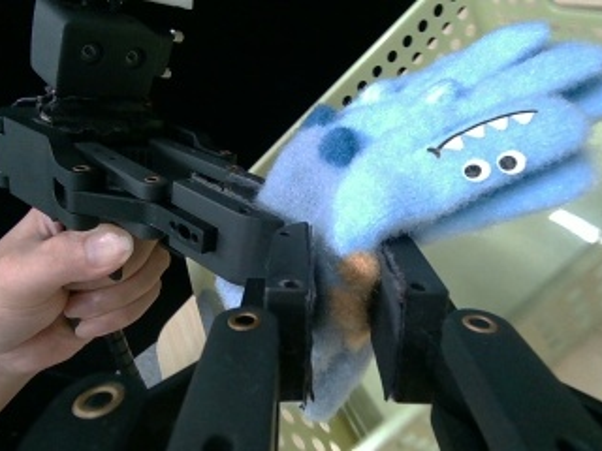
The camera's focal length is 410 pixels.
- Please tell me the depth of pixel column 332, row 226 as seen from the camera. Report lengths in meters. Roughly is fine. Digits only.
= 0.10
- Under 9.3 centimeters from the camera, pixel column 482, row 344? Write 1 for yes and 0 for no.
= 1
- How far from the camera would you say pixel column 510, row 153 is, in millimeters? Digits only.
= 80
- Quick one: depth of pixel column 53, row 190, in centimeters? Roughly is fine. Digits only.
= 14
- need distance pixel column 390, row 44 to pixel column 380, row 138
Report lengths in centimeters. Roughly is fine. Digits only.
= 23
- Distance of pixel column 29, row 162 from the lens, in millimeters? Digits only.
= 143
